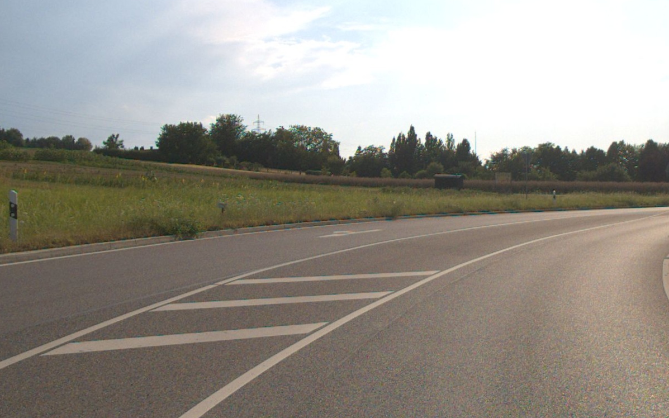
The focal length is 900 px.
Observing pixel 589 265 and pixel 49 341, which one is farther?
pixel 589 265

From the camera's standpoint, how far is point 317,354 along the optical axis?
26.3 ft

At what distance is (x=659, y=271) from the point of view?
1598 centimetres

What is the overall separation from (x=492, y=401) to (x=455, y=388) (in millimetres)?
522

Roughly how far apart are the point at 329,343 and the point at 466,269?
25.6 ft

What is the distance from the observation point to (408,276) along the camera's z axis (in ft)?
48.0

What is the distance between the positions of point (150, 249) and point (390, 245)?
19.0 feet

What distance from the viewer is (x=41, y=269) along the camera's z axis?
14.6 meters

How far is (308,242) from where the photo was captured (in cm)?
2166

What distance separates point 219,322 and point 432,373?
3.08 metres

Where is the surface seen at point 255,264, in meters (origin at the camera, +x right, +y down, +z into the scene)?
(-1.40, 0.94, 16.27)

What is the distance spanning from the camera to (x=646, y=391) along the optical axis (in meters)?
6.94

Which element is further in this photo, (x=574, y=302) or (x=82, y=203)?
(x=82, y=203)

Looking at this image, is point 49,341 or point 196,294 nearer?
point 49,341

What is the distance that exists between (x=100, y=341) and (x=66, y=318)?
159 cm

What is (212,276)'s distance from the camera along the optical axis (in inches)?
559

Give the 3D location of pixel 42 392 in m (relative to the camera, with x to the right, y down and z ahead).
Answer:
(-2.02, 1.21, 6.48)

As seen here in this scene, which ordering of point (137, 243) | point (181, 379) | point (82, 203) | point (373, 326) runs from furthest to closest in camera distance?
point (82, 203) > point (137, 243) > point (373, 326) > point (181, 379)

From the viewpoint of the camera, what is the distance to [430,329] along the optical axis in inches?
374

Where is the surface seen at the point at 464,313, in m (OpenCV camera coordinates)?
(1.54, 1.18, 10.60)

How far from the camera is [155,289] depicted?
1237 centimetres

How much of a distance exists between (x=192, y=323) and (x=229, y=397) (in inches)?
126

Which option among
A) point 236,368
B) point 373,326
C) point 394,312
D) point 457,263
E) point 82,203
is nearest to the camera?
point 236,368
